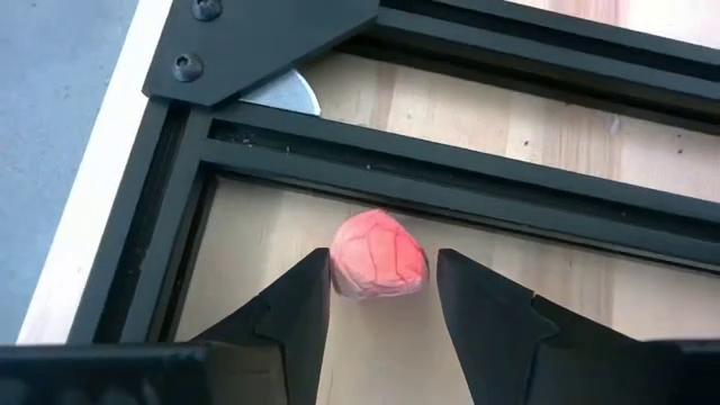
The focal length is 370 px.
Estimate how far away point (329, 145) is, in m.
0.11
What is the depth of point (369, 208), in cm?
12.5
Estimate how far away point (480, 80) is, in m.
0.14
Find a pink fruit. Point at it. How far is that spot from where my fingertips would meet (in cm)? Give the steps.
Where the fingertips would meet: pixel (394, 266), depth ≈ 10.9 cm
Pink fruit: pixel (378, 258), depth ≈ 10.5 cm
Ahead = object depth − fingertip depth = 10.5 − 10.9 = -0.4 cm
Right of the fingertips ≈ -0.5 cm
Down from the fingertips ≈ -0.3 cm
Total distance = √(ahead² + right² + down²) = √((-0.4)² + (-0.5)² + (-0.3)²) = 0.7 cm
